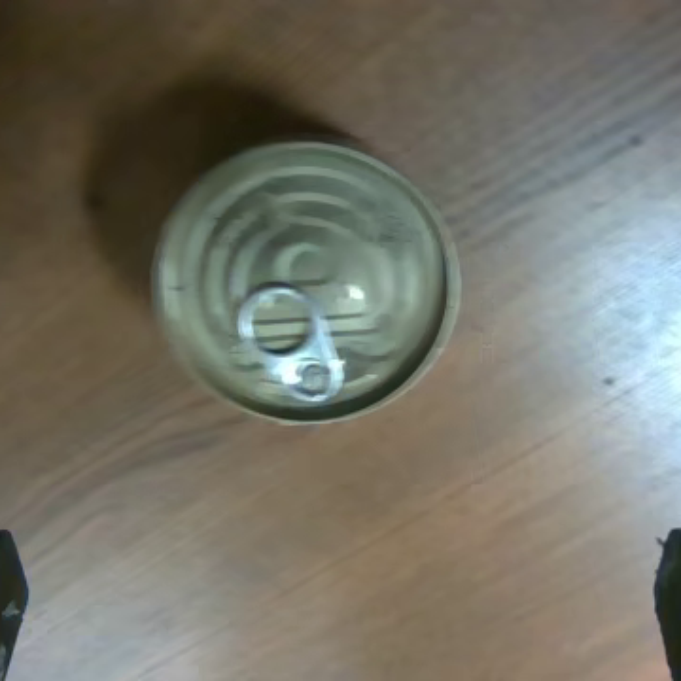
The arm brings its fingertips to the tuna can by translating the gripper 1.1 cm left, 1.7 cm up and 7.9 cm forward.
